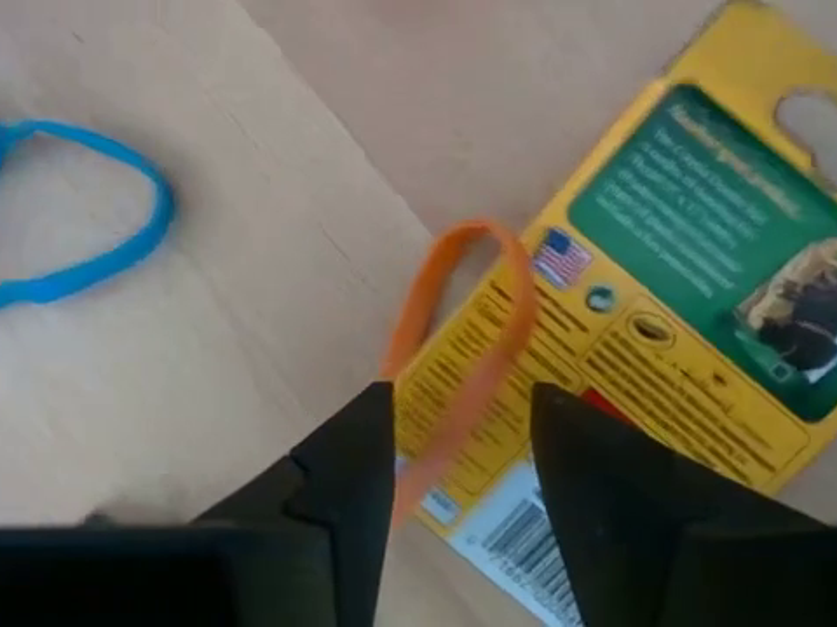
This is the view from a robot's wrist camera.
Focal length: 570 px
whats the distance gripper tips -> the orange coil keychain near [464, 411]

approx. 0.5 centimeters

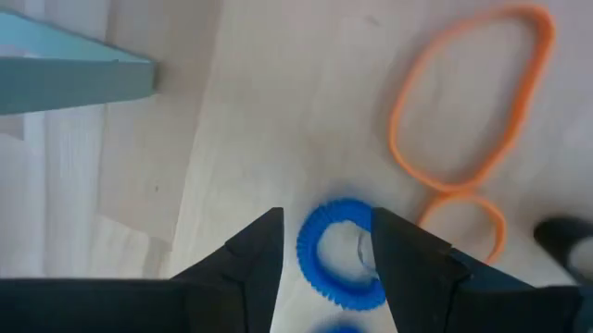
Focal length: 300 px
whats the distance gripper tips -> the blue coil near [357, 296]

approx. 5.4 centimeters

